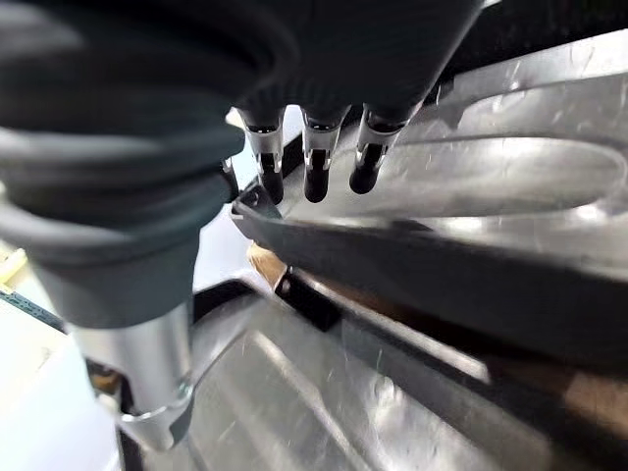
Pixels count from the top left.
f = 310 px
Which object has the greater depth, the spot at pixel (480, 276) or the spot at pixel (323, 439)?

The spot at pixel (323, 439).

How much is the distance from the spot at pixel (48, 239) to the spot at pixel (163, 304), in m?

0.023 m.

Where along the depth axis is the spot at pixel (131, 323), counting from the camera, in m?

0.063 m.

